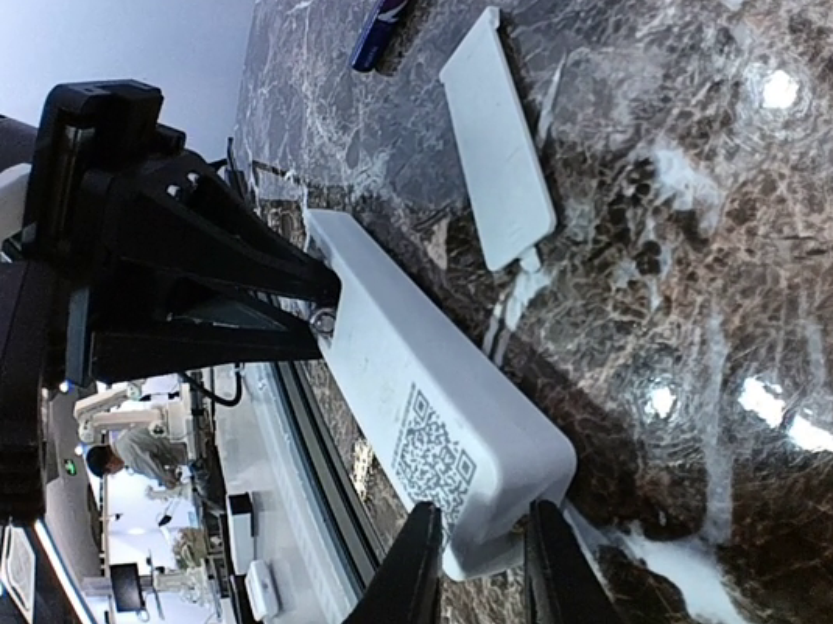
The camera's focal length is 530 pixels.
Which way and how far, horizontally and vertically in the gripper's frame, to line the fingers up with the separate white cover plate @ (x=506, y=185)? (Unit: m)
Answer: 0.005 m right, 0.051 m up.
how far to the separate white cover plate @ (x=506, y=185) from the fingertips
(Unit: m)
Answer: Around 0.070 m.
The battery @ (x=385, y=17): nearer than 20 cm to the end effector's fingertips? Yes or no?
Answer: Yes.
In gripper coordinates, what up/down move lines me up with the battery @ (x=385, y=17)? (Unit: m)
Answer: 0.087 m up.
